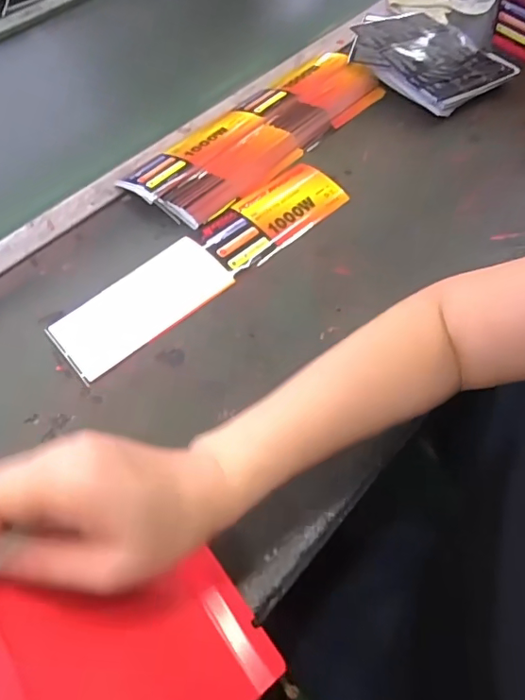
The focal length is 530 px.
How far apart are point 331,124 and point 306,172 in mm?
96

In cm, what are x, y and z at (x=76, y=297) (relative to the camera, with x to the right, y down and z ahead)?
(-18.5, -5.4, 51.8)

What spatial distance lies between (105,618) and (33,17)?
871 mm

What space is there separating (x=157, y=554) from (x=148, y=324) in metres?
0.255

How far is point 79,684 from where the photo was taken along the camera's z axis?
260mm

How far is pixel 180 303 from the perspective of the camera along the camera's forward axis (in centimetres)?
50.7

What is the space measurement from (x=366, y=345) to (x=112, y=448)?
17.9cm

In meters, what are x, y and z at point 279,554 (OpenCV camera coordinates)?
(0.012, 0.145, 0.403)

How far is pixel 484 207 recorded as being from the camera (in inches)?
22.18

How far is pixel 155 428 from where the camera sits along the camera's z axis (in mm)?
457

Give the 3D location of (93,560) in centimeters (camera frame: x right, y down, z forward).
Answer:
(-8.1, 10.0, 26.7)

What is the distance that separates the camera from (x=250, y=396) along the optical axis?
469mm

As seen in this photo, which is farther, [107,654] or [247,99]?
[247,99]

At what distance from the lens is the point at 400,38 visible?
653mm

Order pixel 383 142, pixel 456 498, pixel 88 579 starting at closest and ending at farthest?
pixel 88 579, pixel 456 498, pixel 383 142

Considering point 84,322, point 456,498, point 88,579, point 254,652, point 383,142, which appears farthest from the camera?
point 383,142

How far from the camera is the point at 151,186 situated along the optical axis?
54.7cm

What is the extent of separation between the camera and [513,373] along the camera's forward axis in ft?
1.169

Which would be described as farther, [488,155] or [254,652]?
[488,155]

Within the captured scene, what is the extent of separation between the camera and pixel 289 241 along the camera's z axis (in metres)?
0.543

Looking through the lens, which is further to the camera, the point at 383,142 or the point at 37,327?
the point at 383,142

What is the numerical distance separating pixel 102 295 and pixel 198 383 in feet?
0.445

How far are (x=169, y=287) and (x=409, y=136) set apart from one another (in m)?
0.350
